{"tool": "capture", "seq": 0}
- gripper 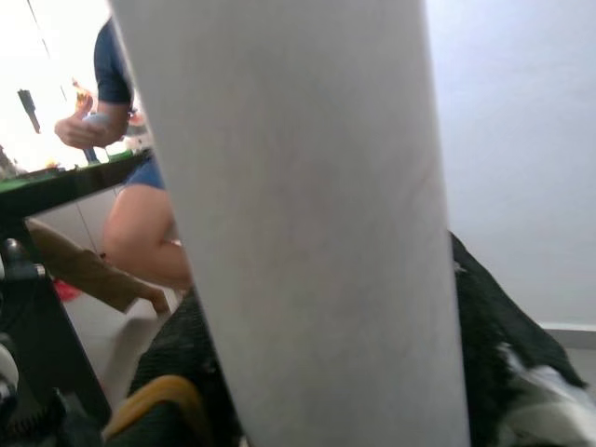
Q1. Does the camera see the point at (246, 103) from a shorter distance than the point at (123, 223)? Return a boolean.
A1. True

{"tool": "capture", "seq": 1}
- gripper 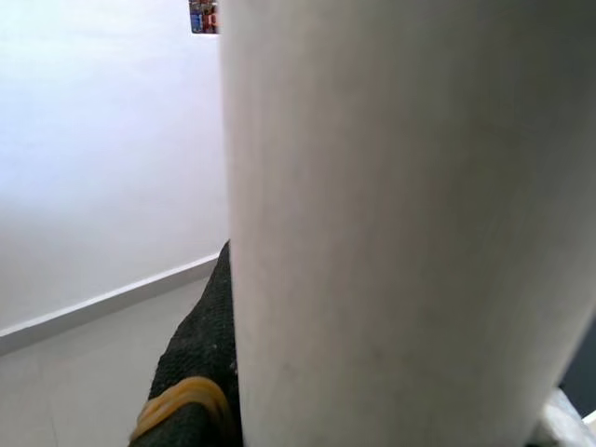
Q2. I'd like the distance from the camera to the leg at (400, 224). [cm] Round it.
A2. Approx. 6 cm.

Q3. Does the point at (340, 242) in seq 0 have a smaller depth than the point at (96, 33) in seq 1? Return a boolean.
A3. True

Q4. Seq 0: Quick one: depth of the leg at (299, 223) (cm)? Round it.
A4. Approx. 6 cm.

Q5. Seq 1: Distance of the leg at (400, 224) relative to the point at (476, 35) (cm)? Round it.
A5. Approx. 3 cm.

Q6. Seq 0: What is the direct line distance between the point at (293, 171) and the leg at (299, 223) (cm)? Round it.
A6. Approx. 1 cm.

